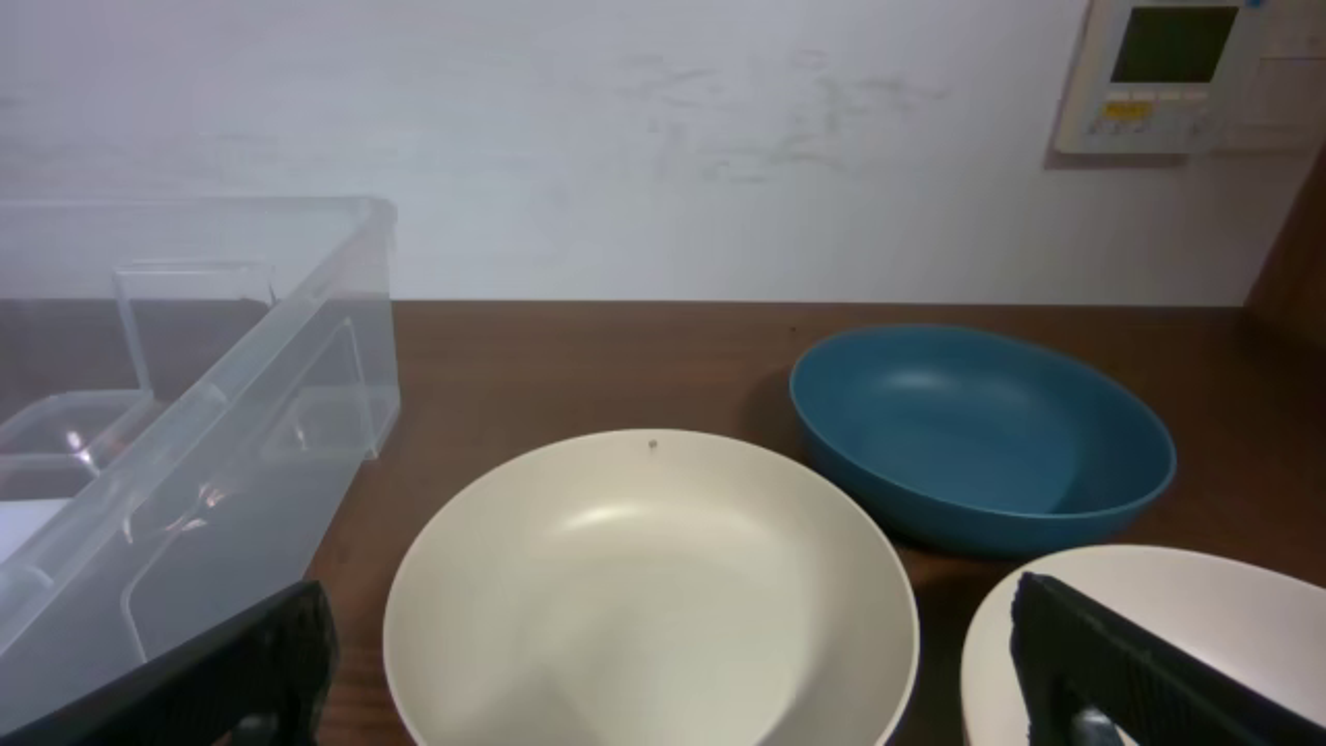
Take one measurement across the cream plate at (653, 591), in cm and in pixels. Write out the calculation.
True size ≈ 20.2 cm
Opposite edges: (392, 587), (910, 587)
Size in the image = 910 − 392 = 518 px
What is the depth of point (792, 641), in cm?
29.8
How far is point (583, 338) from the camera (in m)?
0.56
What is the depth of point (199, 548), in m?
0.22
